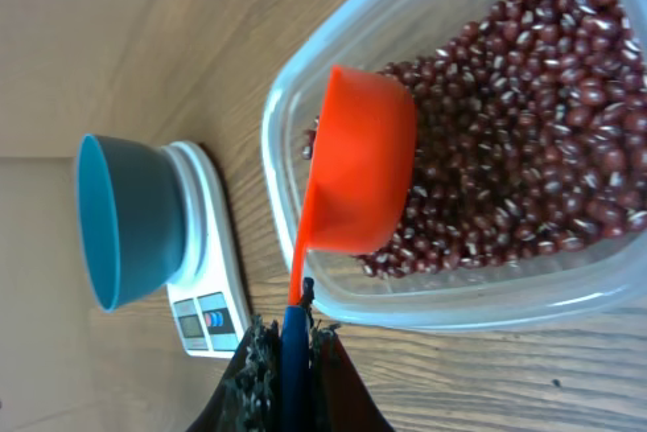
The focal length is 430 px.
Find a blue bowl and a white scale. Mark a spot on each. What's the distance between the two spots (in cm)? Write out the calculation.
Blue bowl: pixel (131, 214), depth ≈ 34.1 cm
White scale: pixel (207, 301), depth ≈ 40.7 cm
Offset in the image plane ≈ 9.8 cm
Depth offset = 40.7 − 34.1 = 6.6 cm
Distance = √(offset in the image plane² + depth offset²) = √(9.8² + 6.6²) = 11.8 cm
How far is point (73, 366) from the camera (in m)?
1.040
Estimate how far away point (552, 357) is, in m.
0.179
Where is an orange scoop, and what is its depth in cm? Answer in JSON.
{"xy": [363, 159], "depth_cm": 12.9}
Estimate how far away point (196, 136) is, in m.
0.455
